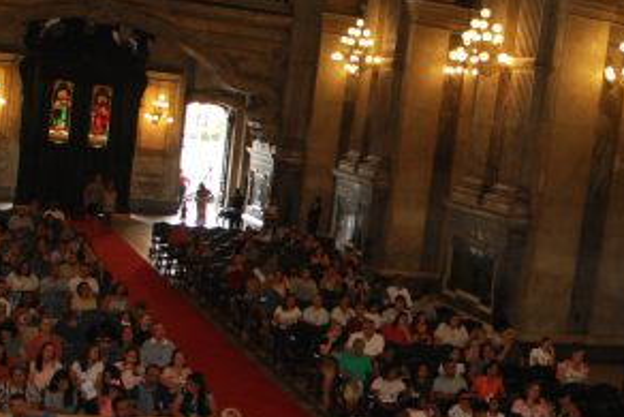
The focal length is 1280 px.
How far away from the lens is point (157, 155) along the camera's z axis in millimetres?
38618

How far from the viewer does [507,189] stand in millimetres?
21316

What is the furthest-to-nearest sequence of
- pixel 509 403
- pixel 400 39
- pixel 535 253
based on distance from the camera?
1. pixel 400 39
2. pixel 535 253
3. pixel 509 403

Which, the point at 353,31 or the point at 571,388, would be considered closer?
the point at 571,388

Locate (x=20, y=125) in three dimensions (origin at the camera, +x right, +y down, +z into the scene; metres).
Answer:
(-8.15, -2.31, 37.09)

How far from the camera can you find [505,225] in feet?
69.2

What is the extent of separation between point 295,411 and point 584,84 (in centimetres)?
752

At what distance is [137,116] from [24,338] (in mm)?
24073

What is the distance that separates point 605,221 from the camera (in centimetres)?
2111

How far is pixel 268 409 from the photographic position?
16930 mm

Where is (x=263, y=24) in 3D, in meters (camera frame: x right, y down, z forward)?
(-1.20, -4.70, 33.50)

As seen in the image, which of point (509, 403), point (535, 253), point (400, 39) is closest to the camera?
point (509, 403)

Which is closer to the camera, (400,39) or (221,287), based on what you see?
(221,287)

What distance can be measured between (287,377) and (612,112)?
7.00 meters

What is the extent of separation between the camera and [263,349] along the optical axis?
20335 mm

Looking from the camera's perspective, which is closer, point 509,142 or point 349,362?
point 349,362

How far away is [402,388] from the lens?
15.3 metres

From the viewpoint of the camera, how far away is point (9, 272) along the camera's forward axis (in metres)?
18.8

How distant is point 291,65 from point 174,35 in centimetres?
306

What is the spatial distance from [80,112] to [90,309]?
2129cm

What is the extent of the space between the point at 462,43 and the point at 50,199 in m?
16.7

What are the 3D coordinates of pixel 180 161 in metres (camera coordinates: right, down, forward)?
(-3.92, -1.39, 39.21)

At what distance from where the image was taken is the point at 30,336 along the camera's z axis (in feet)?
47.1
